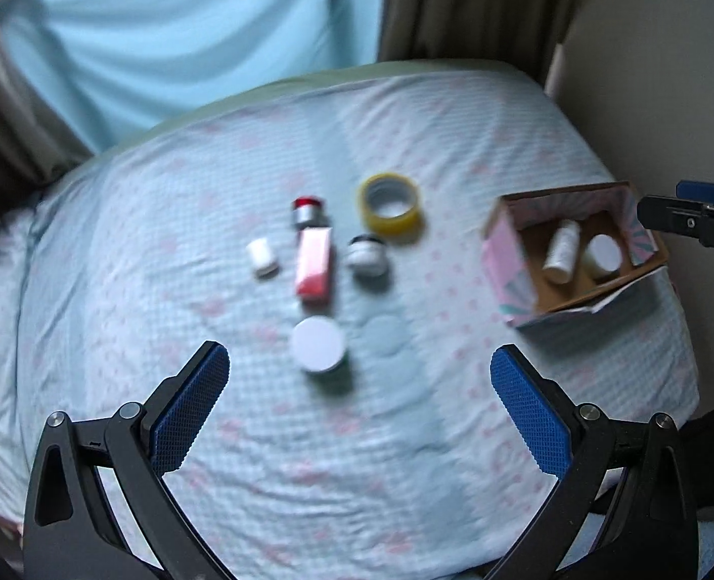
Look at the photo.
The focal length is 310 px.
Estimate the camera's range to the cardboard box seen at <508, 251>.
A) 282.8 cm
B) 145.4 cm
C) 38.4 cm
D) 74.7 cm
C) 38.4 cm
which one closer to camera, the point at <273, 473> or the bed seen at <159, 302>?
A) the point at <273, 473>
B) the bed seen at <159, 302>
A) the point at <273, 473>
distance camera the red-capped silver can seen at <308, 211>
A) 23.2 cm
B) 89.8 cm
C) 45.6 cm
C) 45.6 cm
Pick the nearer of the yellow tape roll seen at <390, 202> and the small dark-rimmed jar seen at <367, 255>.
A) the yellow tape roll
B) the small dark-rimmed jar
B) the small dark-rimmed jar
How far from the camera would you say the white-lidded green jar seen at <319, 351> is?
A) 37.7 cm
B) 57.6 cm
A) 37.7 cm
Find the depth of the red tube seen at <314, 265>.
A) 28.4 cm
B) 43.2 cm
B) 43.2 cm
